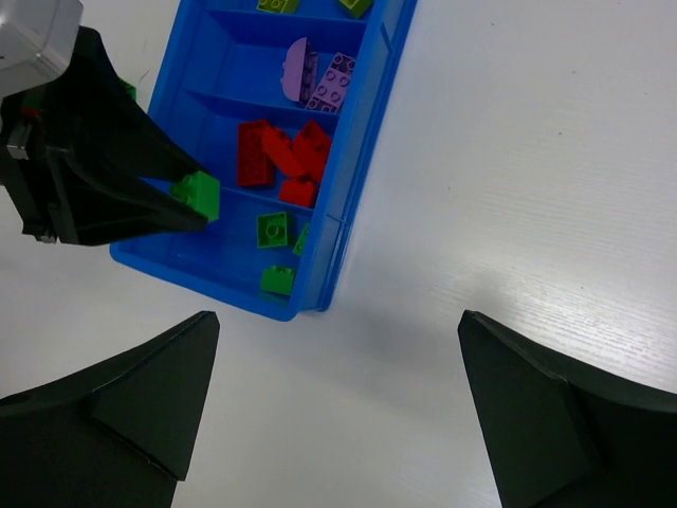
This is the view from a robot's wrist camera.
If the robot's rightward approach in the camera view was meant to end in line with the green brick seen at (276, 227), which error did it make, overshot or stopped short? overshot
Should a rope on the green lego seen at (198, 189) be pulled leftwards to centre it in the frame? no
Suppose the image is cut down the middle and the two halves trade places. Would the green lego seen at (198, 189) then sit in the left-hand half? no
